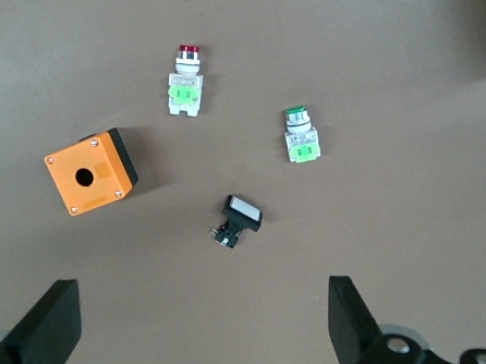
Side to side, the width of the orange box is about 3.4 inches.
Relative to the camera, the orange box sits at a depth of 18.7 inches.
